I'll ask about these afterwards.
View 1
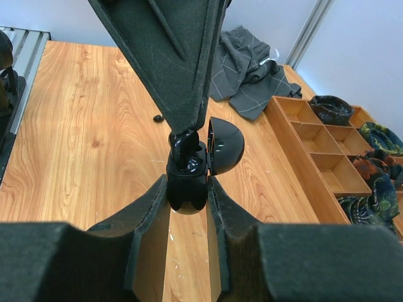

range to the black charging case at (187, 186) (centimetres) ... 11.4
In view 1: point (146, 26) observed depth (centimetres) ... 11.1
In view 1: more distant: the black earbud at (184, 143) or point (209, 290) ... point (209, 290)
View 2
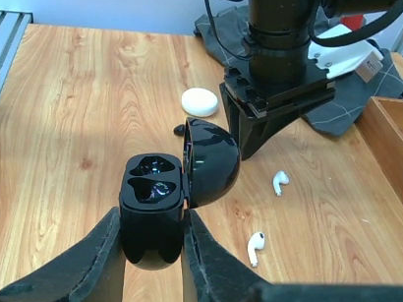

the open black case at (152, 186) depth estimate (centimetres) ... 12.3
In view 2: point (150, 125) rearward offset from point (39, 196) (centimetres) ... 11.8
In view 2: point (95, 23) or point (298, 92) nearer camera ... point (298, 92)
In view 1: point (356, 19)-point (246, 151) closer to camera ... point (246, 151)
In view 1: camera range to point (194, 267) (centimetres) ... 30.5
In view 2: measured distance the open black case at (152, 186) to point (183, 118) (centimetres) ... 38.0
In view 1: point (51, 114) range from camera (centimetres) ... 42.2
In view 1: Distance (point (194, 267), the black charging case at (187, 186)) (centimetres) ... 23.2
